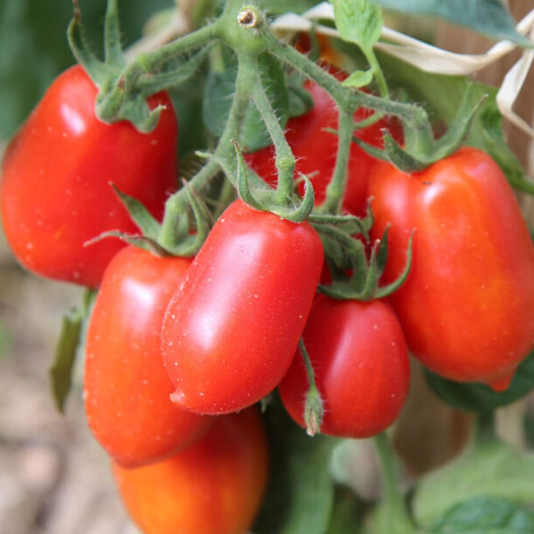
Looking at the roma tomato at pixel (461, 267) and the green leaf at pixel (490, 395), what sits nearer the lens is the roma tomato.
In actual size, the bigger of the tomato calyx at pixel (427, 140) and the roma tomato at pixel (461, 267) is the roma tomato.
